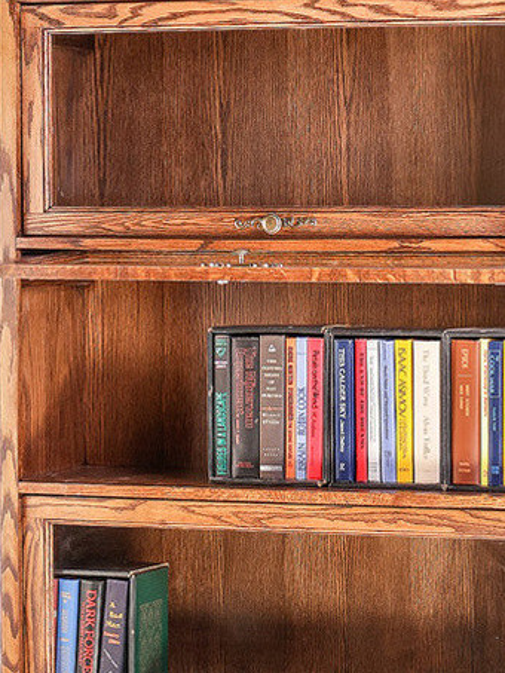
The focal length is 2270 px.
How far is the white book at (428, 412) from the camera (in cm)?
391.4
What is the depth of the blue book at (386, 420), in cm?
393.8
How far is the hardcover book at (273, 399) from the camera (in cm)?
400.8
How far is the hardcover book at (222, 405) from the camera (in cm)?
404.7
